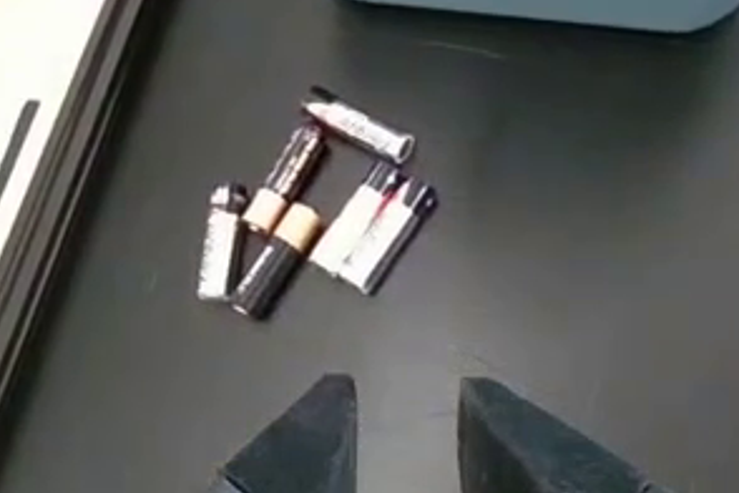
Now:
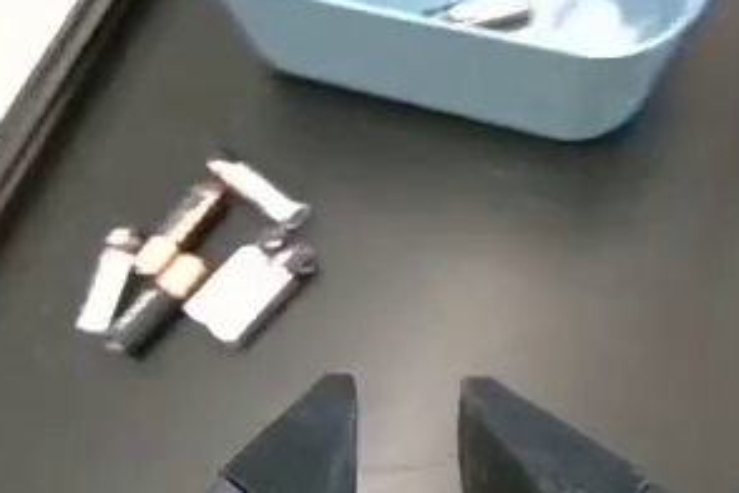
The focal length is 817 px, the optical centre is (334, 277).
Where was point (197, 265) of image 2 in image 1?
[309, 214]
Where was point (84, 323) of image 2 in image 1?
[205, 290]
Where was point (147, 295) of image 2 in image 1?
[263, 252]
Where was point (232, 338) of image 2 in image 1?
[360, 284]
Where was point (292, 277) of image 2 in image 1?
[412, 213]
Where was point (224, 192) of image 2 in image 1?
[324, 134]
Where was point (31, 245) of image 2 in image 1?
[123, 218]
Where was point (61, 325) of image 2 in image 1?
[176, 295]
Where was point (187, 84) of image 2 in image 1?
[257, 29]
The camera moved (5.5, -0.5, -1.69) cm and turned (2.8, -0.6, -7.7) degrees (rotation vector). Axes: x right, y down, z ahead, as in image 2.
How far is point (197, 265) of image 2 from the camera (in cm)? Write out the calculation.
Match in image 1: (309, 214)
Lens distortion: small
Corrected for the turn = (309, 214) rotated by (-2.8, 0.6, 7.7) degrees = (324, 252)
Parallax in x = 324 - 197 = 127 px
Pixels from centre = 324 - 334 = -10 px
Depth = (focal length * move right - pixels from centre * move ahead) / parallax = (817 * 5.5 - (-10) * (-1.69)) / 127 = (4493.5 - 16.9) / 127 = 4476.6 / 127 = 35.2 cm
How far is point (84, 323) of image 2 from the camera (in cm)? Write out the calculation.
Match in image 1: (205, 290)
Lens distortion: small
Corrected for the turn = (205, 290) rotated by (-2.8, 0.6, 7.7) degrees = (210, 313)
Parallax in x = 210 - 84 = 126 px
Pixels from centre = 210 - 334 = -124 px
Depth = (focal length * move right - pixels from centre * move ahead) / parallax = (817 * 5.5 - (-124) * (-1.69)) / 126 = (4493.5 - 209.56) / 126 = 4283.94 / 126 = 34.0 cm
